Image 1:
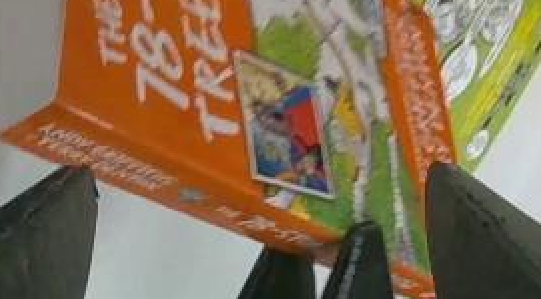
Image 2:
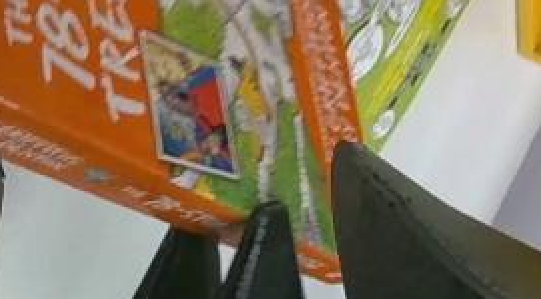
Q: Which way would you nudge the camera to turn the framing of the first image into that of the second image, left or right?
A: right
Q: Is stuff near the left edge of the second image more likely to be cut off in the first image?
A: no
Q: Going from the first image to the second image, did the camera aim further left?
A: no
